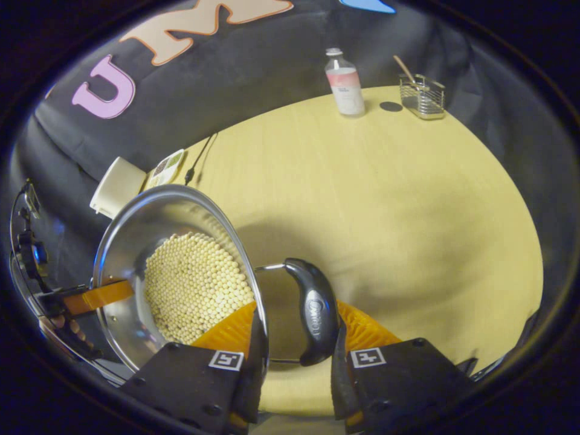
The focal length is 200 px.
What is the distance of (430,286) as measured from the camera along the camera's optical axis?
0.575 feet

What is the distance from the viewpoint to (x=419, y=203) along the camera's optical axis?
0.231 m

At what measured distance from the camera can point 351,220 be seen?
258mm

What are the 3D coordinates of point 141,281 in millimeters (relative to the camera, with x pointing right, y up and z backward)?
(-221, -105, -210)

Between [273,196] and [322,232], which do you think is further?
[273,196]

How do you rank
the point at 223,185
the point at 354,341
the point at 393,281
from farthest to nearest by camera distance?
the point at 223,185, the point at 393,281, the point at 354,341

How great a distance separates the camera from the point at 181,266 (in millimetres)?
206

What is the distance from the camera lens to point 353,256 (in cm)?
23.1

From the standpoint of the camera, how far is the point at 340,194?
0.935ft

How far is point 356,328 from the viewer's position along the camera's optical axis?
0.092 metres

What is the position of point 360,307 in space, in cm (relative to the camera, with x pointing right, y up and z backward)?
(8.4, -12.1, -19.6)

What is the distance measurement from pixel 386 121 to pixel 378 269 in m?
0.345

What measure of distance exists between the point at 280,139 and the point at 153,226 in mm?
331

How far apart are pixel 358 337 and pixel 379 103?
1.745 ft

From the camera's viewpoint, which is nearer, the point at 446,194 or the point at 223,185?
the point at 446,194

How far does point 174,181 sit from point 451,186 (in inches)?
25.61

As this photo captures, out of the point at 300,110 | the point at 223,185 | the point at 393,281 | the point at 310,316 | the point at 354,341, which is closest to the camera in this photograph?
the point at 354,341

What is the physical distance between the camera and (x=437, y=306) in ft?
0.520

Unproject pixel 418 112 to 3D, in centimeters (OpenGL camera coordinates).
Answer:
(27.7, 26.3, -29.1)

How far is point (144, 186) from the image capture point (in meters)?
0.554

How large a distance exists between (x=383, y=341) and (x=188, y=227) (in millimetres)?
226

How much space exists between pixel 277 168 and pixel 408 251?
0.914ft
